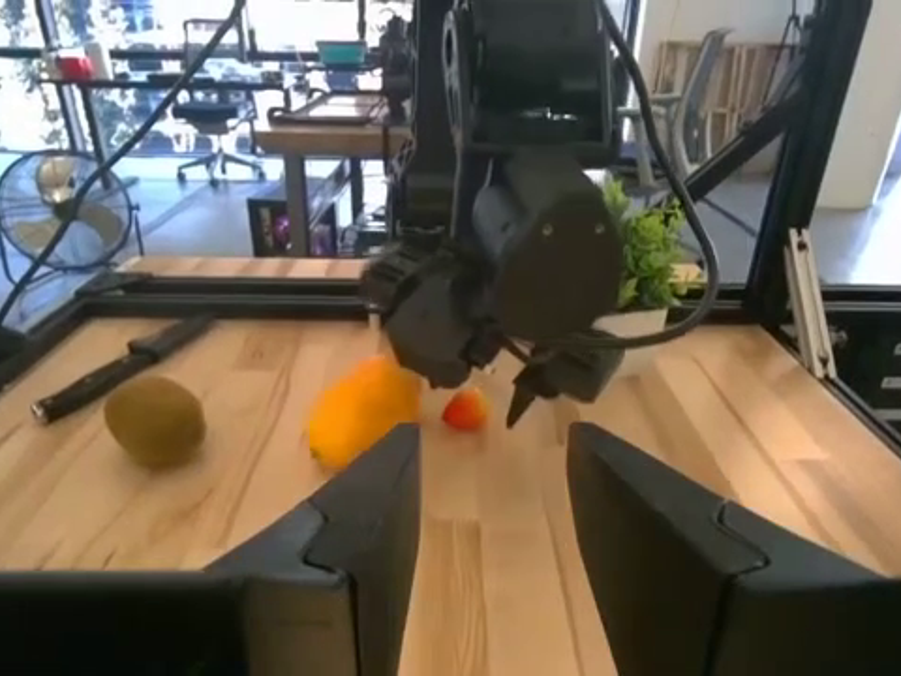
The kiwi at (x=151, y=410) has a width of 5.9 cm.
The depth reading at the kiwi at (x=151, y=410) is 41.3 cm.
